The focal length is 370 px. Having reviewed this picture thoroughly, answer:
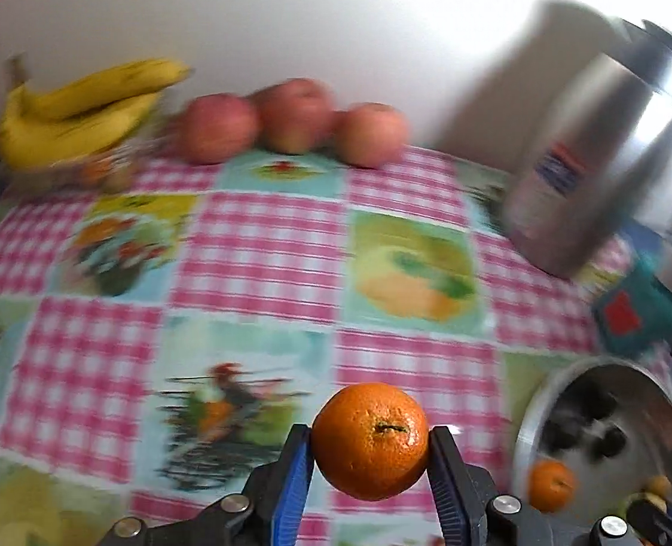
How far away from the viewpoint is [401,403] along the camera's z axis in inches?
4.34

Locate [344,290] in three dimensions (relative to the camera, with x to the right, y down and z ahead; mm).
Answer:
(6, 13, 270)

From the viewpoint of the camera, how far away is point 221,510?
0.215 feet

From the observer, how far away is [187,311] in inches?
9.60

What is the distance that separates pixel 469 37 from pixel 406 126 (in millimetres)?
125

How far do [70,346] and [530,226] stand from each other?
1.316ft

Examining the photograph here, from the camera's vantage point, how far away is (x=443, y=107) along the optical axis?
0.376 meters

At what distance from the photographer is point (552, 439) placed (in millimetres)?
216

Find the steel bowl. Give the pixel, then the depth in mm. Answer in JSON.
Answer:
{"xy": [538, 425], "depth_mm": 192}

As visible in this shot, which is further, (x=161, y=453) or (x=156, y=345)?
(x=156, y=345)

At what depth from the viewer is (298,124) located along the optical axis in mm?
336

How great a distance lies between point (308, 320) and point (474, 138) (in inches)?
12.07

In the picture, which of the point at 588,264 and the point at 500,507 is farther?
the point at 588,264

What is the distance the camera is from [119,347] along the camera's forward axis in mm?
220

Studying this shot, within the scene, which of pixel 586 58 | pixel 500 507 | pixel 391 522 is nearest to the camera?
pixel 500 507

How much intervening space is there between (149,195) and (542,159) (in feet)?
1.172

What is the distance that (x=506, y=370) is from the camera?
0.250m

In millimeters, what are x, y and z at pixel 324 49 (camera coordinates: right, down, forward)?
(-17, -235, 334)

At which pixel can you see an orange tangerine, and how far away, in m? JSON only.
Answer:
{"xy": [369, 440], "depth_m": 0.100}
